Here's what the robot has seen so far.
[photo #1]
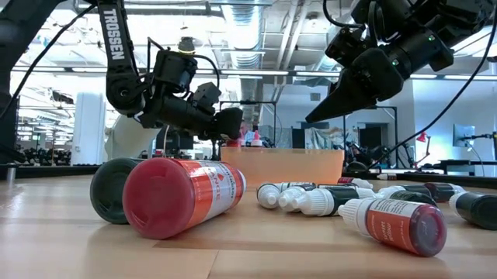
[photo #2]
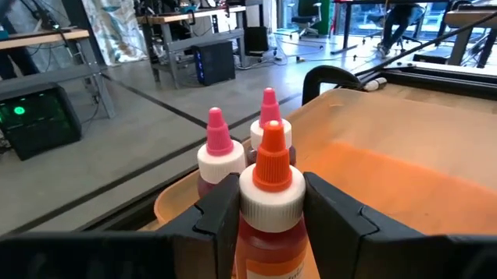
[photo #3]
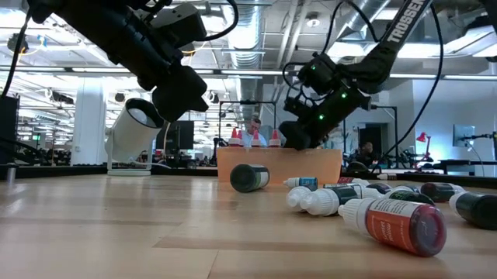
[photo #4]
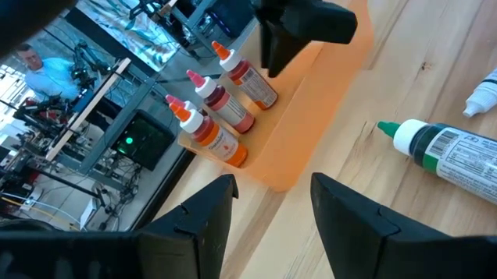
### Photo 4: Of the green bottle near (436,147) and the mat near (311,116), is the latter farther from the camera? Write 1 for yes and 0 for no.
1

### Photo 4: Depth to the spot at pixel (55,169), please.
2.71 metres

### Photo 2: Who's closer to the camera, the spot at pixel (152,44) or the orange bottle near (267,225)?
the orange bottle near (267,225)

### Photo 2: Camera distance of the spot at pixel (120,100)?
2.95 metres

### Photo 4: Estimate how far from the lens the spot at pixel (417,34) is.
0.27 metres

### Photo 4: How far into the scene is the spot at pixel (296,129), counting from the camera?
0.25 metres

